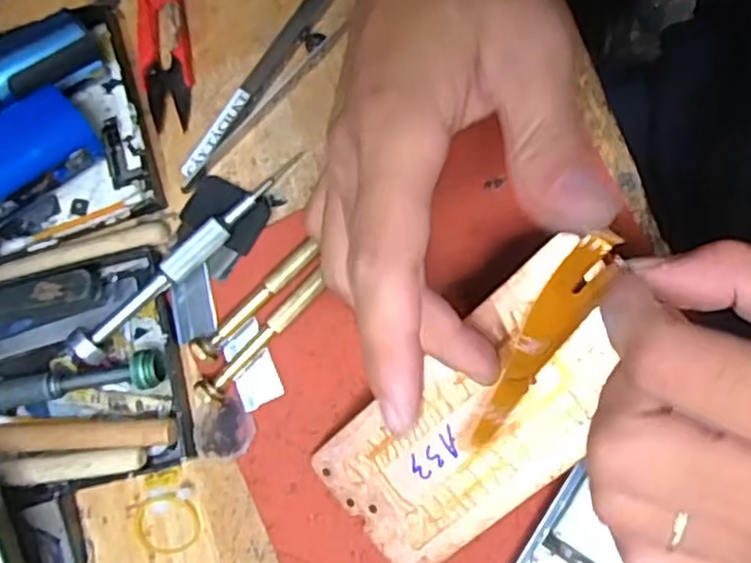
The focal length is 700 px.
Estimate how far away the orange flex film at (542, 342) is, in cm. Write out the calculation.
Opposite edges: (620, 239), (469, 429)
Real span across the view ≈ 8.6 cm
Span in the image = √((620 - 469)² + (429 - 239)²) = 243 px
Depth = focal length · real span / span in the image = 700 · 8.6 / 243 = 24.8 cm
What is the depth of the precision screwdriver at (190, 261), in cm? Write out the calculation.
Opposite edges: (64, 363), (301, 155)
Real span across the view ≈ 14.0 cm
Span in the image = √((301 - 64)² + (363 - 155)²) = 315 px
Depth = focal length · real span / span in the image = 700 · 14.0 / 315 = 31.1 cm
